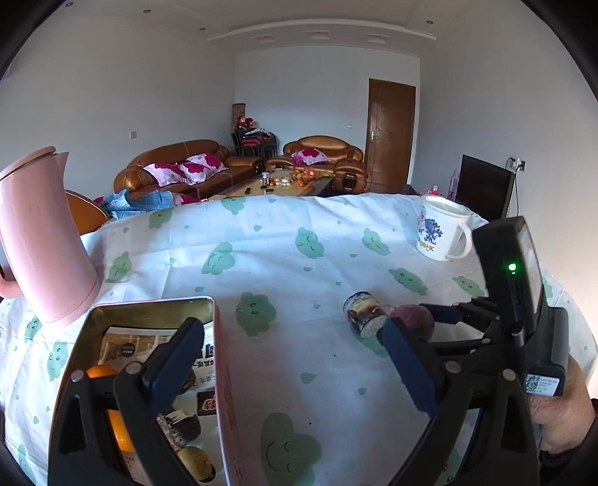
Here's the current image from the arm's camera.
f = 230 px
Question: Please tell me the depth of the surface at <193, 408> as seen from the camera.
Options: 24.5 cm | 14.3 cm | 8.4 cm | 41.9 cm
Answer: 14.3 cm

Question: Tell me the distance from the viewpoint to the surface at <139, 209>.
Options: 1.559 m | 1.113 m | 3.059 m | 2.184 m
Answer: 1.113 m

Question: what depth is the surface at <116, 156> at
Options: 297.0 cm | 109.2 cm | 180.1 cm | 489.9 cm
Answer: 180.1 cm

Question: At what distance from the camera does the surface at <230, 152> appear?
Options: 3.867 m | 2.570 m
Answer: 3.867 m

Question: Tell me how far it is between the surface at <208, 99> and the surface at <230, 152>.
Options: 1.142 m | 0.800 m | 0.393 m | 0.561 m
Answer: 1.142 m

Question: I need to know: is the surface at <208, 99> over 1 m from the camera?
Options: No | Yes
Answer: Yes

